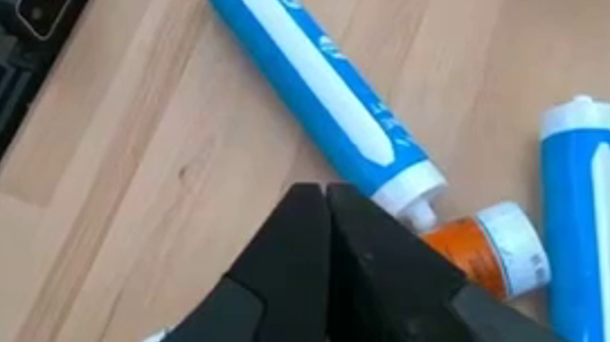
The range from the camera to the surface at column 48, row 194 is 18.2 in.
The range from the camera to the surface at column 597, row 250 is 15.2 in.
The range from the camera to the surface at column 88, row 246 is 17.5 in.
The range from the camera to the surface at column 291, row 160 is 18.0 in.
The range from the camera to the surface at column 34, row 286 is 17.3 in.
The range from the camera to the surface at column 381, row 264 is 3.2 in.
